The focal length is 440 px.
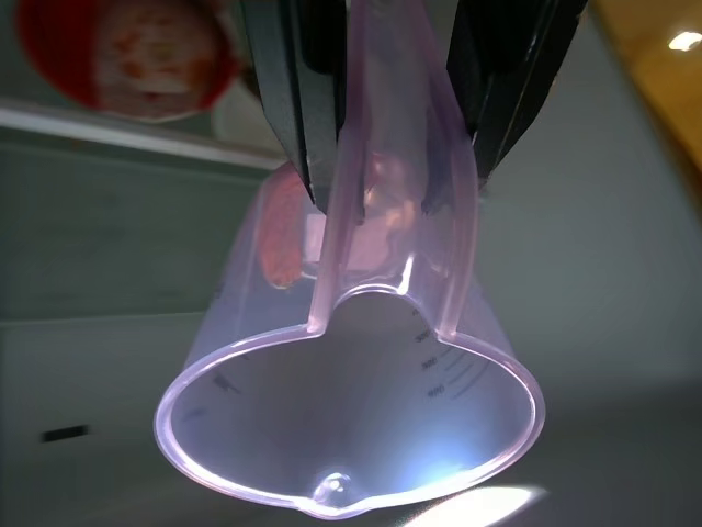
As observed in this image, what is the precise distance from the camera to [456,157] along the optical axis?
0.074 meters

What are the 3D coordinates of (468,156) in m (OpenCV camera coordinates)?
(0.020, -0.019, 0.074)

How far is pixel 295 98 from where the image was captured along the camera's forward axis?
0.068 metres

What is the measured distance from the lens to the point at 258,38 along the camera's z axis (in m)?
0.062

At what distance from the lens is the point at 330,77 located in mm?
65

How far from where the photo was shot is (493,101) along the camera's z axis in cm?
7.0

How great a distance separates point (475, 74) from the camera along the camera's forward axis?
0.227 ft

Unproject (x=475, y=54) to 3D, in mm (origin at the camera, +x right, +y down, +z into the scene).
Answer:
(19, -34, 67)

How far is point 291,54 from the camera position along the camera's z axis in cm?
6.2

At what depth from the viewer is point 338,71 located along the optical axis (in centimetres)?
6.6

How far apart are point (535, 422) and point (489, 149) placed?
6.6 cm

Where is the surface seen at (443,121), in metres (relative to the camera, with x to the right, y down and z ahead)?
(0.016, -0.026, 0.075)

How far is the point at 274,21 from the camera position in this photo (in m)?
0.059
